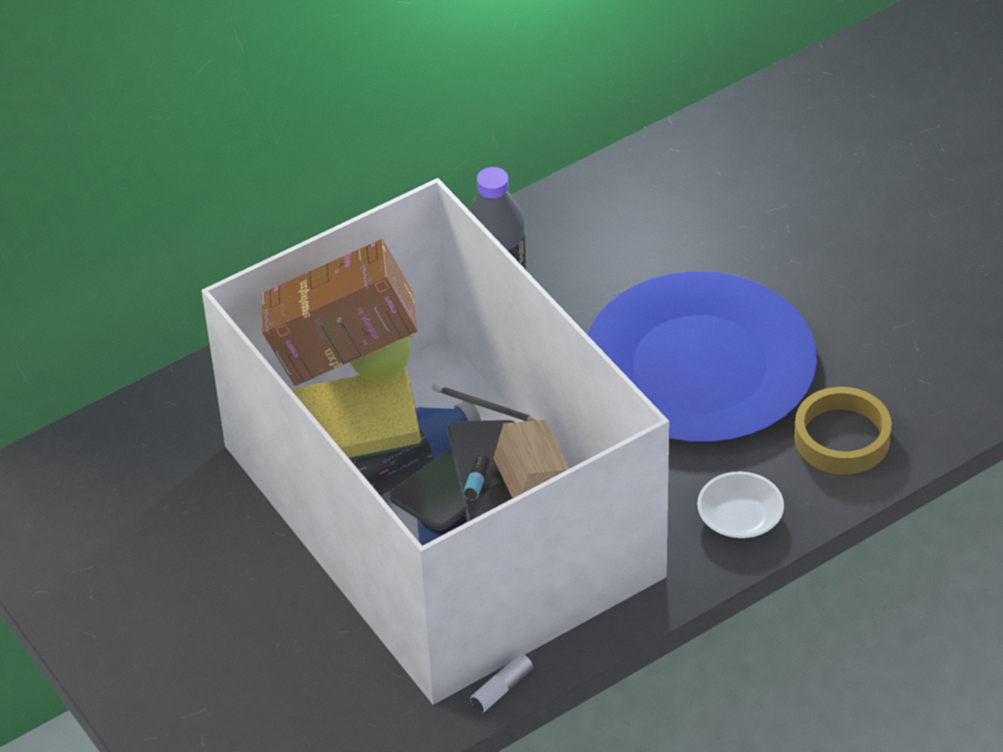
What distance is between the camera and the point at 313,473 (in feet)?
8.94

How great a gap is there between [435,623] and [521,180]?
2.817 ft

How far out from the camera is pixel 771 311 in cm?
302.1

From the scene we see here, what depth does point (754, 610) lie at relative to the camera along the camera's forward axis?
11.674 ft

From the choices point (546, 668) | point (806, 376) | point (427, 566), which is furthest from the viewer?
point (806, 376)

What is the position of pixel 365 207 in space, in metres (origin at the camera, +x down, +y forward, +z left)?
(-0.182, 3.244, 0.147)

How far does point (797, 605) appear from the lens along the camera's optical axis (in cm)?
356.1

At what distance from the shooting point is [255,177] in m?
3.11

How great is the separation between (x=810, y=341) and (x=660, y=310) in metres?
0.16

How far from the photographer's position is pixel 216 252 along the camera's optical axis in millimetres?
3148

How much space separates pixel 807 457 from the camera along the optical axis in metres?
2.90

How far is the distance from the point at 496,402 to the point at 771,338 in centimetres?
28.5

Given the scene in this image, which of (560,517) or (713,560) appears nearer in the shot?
(560,517)

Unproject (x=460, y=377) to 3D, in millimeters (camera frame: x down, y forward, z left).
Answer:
(1, 2987, 40)

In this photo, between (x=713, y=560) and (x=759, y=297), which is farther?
(x=759, y=297)

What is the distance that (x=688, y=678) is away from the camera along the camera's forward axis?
3.49m

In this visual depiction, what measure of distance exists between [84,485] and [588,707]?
80.4 centimetres
